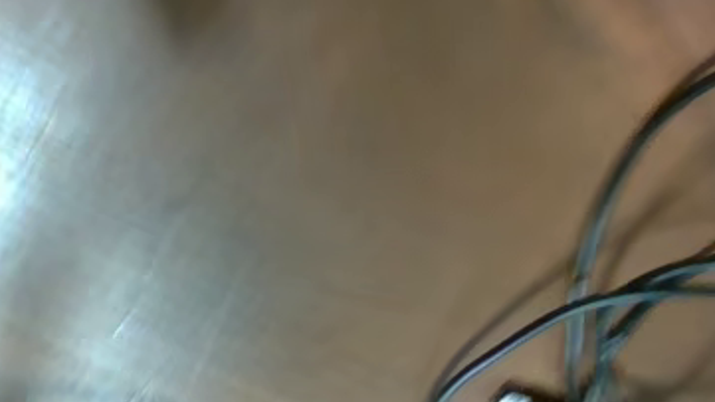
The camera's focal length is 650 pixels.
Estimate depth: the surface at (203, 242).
~20.6 cm.
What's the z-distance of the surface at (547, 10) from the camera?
~20.2 cm.
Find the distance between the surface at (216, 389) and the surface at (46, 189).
~9.8 cm.
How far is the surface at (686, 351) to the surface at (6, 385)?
~27.4 cm.
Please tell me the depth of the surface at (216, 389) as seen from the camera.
~23.4 cm.
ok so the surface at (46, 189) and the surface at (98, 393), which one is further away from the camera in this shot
The surface at (98, 393).
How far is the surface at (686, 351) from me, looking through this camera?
~28.6 cm.
